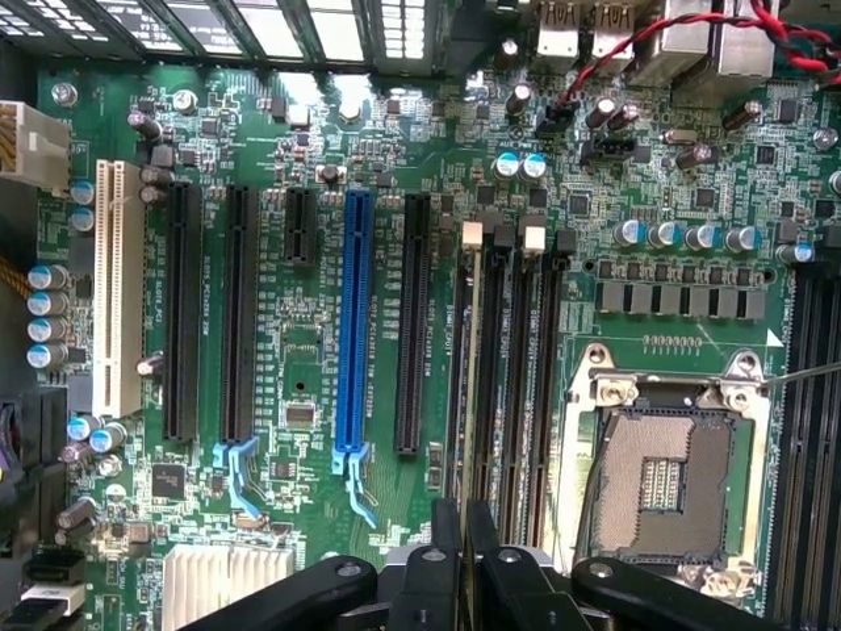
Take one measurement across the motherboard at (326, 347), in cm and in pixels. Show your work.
Actual size ≈ 27.1 cm
Edge pixels: (33, 345), (785, 352)
Apparent size = √((785 - 33)² + (352 - 345)²) = 752 px
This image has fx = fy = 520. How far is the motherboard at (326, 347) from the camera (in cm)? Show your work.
Distance from the camera = focal length × actual size / apparent size = 520 × 27.1 / 752 = 18.7 cm
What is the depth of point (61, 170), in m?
0.177
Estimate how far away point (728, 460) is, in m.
0.191
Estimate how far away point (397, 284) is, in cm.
18.8
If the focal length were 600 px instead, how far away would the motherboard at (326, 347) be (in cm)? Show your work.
Distance from the camera = focal length × actual size / apparent size = 600 × 27.1 / 752 = 21.6 cm
